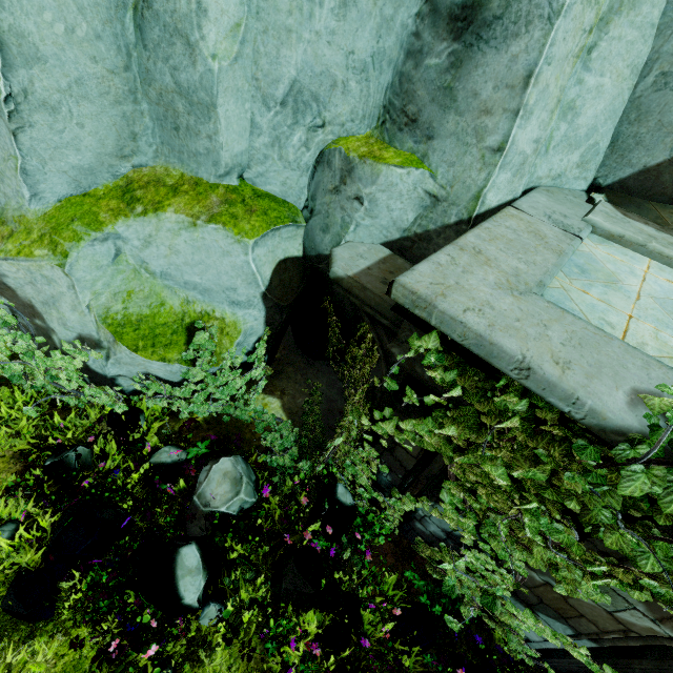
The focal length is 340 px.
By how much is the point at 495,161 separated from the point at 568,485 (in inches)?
126

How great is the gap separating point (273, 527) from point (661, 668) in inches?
153

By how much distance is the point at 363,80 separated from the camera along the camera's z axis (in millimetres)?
3910

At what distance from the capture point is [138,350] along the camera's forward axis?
4.34 meters

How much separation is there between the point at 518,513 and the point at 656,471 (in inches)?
45.7

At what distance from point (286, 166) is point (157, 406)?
4017mm

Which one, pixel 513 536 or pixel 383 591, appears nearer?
pixel 513 536

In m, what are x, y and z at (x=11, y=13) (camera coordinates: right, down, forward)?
(-2.83, -2.81, 2.92)

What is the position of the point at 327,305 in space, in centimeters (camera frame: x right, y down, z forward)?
(-16, -57, 616)

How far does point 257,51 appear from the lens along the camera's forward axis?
369 cm

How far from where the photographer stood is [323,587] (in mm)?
3572

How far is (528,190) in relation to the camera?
4324mm

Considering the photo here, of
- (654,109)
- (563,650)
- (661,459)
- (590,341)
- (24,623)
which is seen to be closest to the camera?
(661,459)

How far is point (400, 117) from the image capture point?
399 centimetres

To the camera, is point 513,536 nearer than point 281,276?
Yes

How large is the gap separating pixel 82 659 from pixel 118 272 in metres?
4.06

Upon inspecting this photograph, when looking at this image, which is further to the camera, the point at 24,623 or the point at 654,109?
the point at 654,109

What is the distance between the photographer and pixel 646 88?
3.62 metres

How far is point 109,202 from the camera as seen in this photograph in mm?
4188

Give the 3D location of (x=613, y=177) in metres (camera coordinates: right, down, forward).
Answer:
(3.46, -1.99, 4.21)

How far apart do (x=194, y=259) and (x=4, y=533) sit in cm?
362

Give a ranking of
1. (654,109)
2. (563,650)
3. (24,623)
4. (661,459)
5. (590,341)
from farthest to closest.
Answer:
(563,650), (654,109), (24,623), (590,341), (661,459)

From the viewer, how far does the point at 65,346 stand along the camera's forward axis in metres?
3.65
